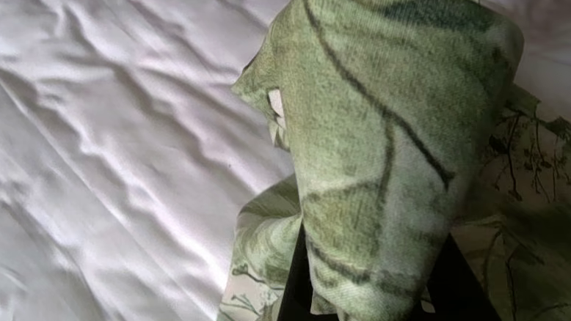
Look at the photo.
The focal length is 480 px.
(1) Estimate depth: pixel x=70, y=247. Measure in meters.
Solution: 0.333
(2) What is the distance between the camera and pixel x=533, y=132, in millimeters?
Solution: 376
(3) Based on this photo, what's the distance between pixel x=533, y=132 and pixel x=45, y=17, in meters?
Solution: 0.439
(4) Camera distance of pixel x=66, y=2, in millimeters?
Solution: 460
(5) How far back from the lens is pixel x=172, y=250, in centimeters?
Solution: 33.1
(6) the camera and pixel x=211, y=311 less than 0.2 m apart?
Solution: no
